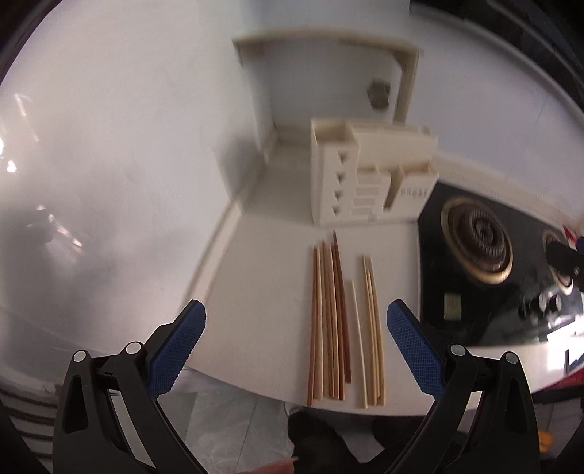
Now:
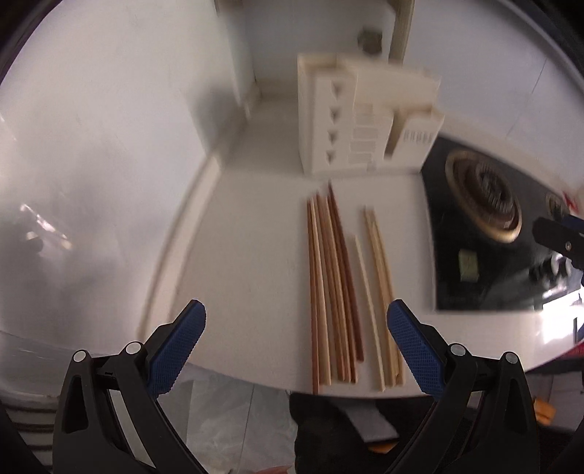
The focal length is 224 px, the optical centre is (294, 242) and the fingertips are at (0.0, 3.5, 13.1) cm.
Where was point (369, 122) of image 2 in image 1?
[370, 182]
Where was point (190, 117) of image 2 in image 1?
[217, 168]
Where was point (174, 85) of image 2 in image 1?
[204, 142]
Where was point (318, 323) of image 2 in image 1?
[316, 348]
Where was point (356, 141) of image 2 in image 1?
[358, 198]
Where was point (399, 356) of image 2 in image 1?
[381, 380]
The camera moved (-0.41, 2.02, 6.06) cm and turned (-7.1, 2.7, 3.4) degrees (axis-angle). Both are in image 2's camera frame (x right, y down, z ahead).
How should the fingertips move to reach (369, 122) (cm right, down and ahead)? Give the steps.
Match in image 1: (370, 182)
Lens distortion: too large to triangulate
Estimated depth ≈ 25.0 cm
Right of the camera ≈ 9.8 cm
Down from the camera ≈ -15.7 cm
From the fingertips = (right, down, depth) - fingertips = (9.8, -15.7, 25.0) - (0.0, 3.5, 13.1) = (9.8, -19.2, 11.9) cm
Would closing now pinch that exact spot? no
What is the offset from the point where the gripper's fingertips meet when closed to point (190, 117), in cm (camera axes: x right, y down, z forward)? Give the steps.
Match in image 1: (217, 168)
Lens distortion: too large to triangulate
Estimated depth ≈ 23.9 cm
Right of the camera ≈ -13.8 cm
Down from the camera ≈ -16.5 cm
From the fingertips = (right, down, depth) - fingertips = (-13.8, -16.5, 23.9) - (0.0, 3.5, 13.1) = (-13.8, -20.0, 10.8) cm
Would closing now pinch that exact spot? no
